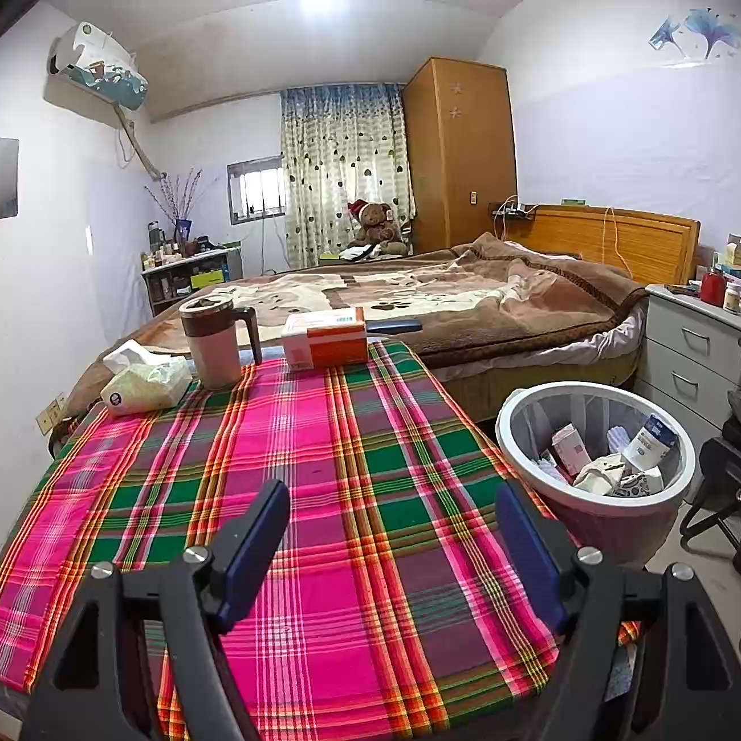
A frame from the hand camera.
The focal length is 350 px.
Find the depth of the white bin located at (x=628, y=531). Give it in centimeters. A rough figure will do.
25 cm.

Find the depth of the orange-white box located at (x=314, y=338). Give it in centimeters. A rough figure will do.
51 cm.

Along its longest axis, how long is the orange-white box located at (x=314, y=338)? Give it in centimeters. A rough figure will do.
Around 13 cm long.

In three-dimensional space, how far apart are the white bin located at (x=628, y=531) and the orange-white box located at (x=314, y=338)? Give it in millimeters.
Around 469 mm.

